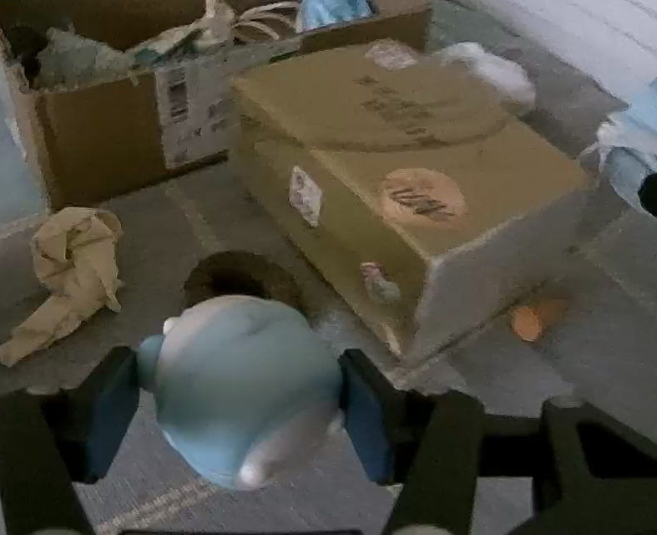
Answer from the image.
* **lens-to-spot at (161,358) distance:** 12.7 cm
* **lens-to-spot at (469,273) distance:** 21.1 cm
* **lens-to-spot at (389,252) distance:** 20.9 cm
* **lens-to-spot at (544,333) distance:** 25.2 cm
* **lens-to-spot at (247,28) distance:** 39.6 cm
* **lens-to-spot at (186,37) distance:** 30.6 cm
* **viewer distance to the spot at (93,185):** 27.2 cm
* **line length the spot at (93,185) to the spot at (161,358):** 17.2 cm
